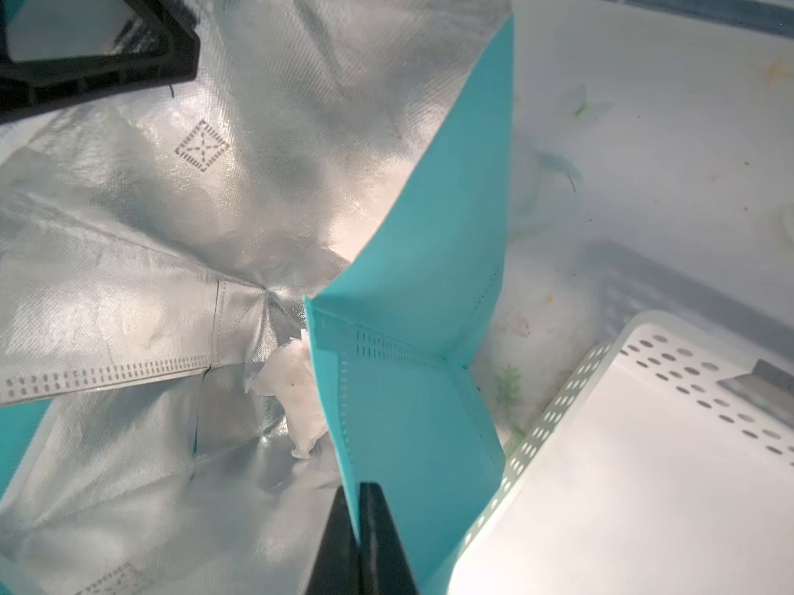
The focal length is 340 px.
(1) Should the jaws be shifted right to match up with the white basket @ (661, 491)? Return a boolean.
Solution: true
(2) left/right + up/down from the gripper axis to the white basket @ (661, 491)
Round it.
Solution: right by 9 in, down by 6 in
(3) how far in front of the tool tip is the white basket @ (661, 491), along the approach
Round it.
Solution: about 4 in
